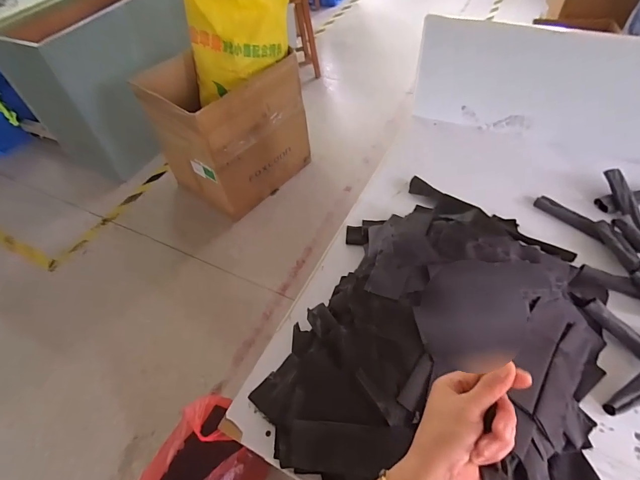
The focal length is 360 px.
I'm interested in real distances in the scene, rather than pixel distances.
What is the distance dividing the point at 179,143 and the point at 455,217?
1459 mm

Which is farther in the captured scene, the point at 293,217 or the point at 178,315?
the point at 293,217

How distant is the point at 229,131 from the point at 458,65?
986 millimetres

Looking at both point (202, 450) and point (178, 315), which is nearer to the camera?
point (202, 450)

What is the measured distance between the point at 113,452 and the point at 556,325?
4.806 feet

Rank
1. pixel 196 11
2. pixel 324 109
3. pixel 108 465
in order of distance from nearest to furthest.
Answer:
pixel 108 465 → pixel 196 11 → pixel 324 109

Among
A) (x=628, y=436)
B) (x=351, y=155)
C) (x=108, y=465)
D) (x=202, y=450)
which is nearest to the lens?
(x=628, y=436)

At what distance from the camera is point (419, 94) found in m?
0.93

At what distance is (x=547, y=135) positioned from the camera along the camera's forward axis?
33.67 inches

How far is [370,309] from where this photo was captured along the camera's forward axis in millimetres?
534

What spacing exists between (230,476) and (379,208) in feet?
2.57

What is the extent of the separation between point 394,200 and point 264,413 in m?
0.48

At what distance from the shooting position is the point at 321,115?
7.924 ft

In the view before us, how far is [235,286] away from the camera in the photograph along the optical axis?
173.8 cm

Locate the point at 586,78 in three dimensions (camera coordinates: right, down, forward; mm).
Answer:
(574, -349, 770)

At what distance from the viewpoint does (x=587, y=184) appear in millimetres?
757

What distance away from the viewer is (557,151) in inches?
33.66

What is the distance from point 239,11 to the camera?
145.0 centimetres

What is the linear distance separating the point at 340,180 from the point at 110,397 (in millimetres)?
1393

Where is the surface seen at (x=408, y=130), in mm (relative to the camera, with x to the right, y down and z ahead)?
(234, -290, 942)

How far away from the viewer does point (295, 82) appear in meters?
1.67

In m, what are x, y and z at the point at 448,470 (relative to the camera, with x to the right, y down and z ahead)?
(0.112, 0.202, 0.313)

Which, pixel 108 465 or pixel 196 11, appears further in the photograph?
pixel 196 11
